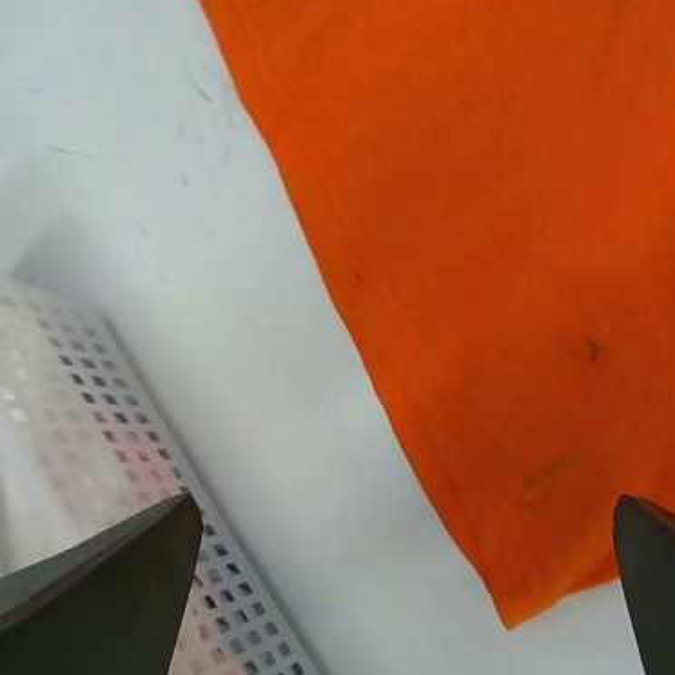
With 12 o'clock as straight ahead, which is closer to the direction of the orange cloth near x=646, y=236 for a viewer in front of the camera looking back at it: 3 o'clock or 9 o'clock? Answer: 9 o'clock
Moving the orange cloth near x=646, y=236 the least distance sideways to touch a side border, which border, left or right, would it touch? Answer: right
